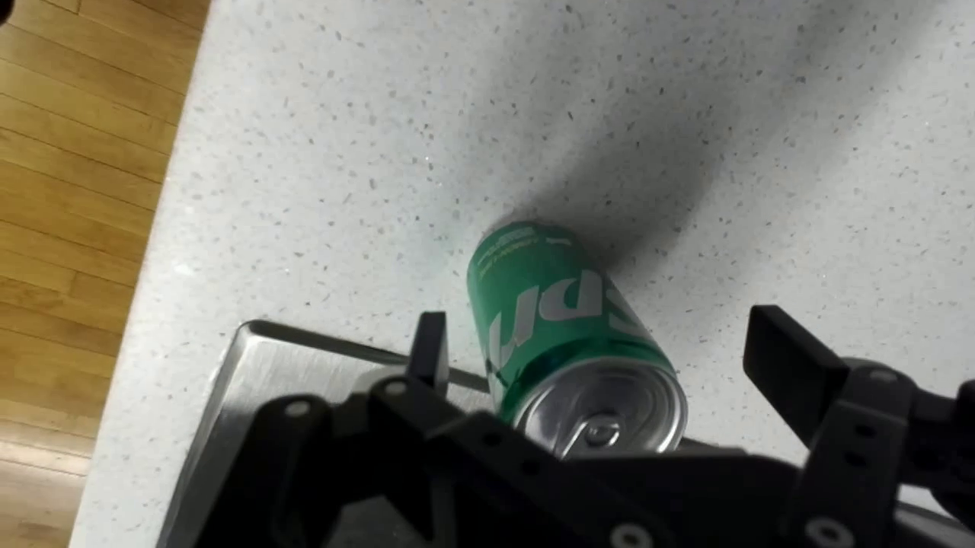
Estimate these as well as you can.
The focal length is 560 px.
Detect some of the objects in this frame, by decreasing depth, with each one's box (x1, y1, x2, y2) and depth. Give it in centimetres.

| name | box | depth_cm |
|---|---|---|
| stainless steel tray | [157, 320, 490, 548] | 25.2 |
| green soda can | [467, 221, 687, 457] | 15.8 |

